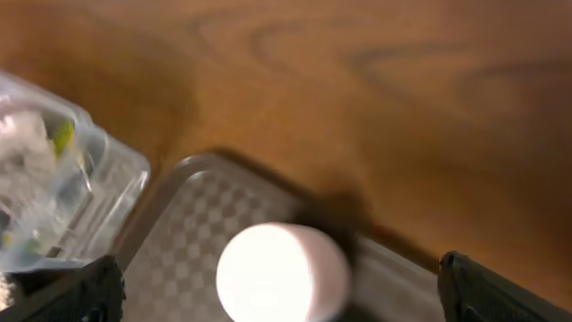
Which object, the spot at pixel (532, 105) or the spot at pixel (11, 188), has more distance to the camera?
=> spot at pixel (11, 188)
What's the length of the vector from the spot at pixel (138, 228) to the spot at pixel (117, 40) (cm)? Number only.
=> 24.5
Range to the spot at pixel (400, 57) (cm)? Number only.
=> 29.0
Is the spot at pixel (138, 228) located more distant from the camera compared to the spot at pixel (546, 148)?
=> Yes.
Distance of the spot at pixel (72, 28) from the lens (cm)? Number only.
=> 42.7
